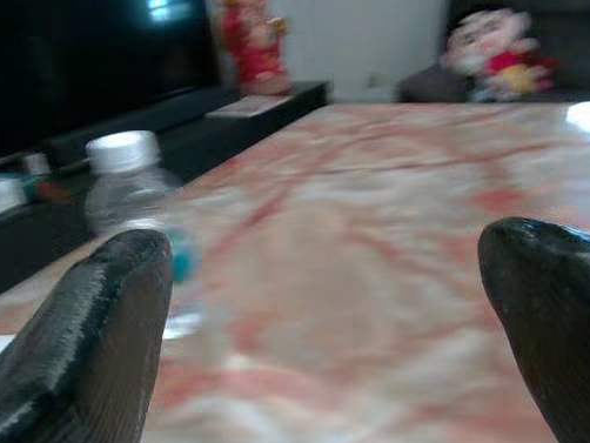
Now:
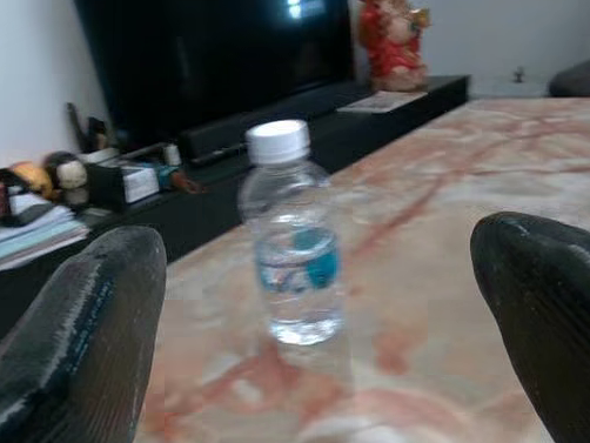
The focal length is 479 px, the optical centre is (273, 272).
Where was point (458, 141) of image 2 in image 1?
[311, 144]
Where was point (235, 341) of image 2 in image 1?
hidden
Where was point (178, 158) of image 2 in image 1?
[44, 166]
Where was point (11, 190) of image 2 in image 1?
out of view
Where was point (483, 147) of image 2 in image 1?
[331, 149]
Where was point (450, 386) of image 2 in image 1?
[295, 358]
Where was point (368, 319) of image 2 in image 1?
[227, 309]
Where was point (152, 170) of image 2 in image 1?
[12, 181]
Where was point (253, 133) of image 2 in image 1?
[97, 145]
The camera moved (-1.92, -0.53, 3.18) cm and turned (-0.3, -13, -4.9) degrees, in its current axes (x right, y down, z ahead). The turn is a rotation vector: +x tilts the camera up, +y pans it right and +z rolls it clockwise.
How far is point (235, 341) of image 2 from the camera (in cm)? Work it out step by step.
In image 1: hidden, so can't triangulate
Depth ≈ 32.4 cm
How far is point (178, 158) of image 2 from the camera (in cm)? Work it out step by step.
In image 1: (44, 166)
Lens distortion: small
With the camera's turn undone = (44, 166) rotated by (0.3, 13, 4.9) degrees = (175, 158)
Parallax in x = 175 - 178 = -3 px, too small to triangulate
Depth ≈ 127.2 cm
